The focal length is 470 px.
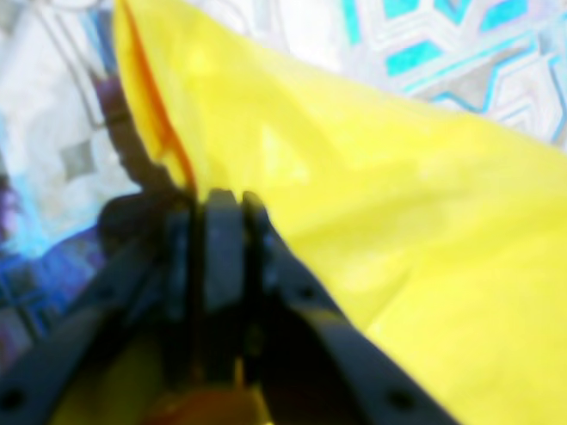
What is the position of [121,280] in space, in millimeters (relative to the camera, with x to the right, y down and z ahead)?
(-31, 13, 86)

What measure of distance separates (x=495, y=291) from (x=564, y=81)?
75 millimetres

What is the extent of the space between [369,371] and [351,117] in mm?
76

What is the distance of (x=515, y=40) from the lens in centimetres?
16.4

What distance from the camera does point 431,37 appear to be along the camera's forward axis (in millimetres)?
148

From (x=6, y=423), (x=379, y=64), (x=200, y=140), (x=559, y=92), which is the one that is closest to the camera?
(x=6, y=423)

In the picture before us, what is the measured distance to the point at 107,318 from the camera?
77mm

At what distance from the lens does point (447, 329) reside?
0.152 metres

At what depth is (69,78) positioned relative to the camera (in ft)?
0.321

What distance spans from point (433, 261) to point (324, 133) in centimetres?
5.3

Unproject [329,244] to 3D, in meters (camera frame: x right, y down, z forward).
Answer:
(0.012, 0.009, 0.127)

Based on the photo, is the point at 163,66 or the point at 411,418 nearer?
the point at 411,418

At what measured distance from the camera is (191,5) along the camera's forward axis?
0.111 meters

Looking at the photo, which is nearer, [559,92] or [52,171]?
[52,171]

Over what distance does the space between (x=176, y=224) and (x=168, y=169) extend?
14mm

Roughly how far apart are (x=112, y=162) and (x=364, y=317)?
80mm

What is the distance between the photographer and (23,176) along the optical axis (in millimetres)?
94

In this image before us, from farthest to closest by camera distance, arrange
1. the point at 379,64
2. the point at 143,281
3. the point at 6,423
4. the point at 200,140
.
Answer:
the point at 379,64, the point at 200,140, the point at 143,281, the point at 6,423

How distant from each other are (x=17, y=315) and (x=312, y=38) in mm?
100

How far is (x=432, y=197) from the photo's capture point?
5.60 inches

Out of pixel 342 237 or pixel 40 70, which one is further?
pixel 342 237

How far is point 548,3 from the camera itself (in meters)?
0.169

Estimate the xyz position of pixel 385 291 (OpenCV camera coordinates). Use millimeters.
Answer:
(28, 23, 138)
